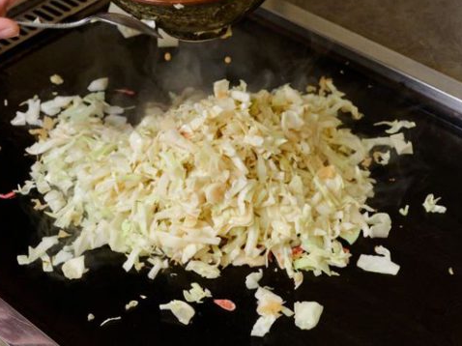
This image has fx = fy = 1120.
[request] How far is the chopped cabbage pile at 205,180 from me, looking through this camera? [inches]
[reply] 30.4 in
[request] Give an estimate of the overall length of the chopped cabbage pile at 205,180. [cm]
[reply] 27.8 cm
